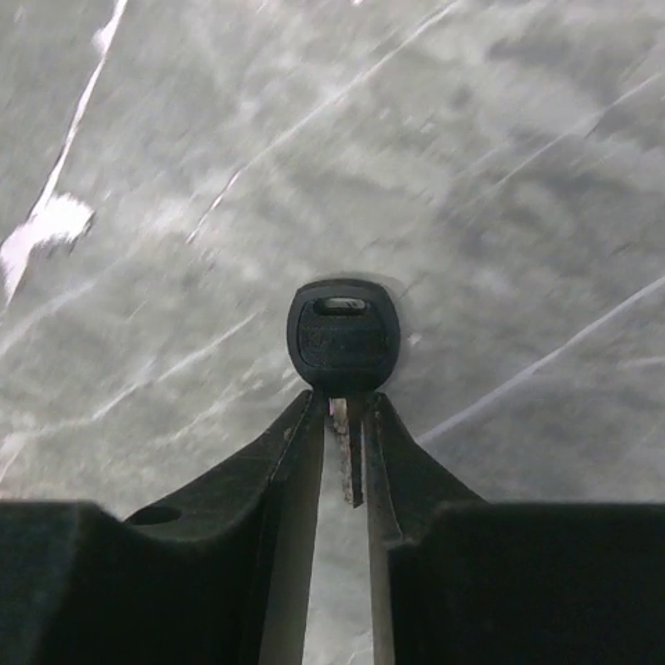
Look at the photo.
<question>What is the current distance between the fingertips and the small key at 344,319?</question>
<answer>Approximately 0.9 in.</answer>
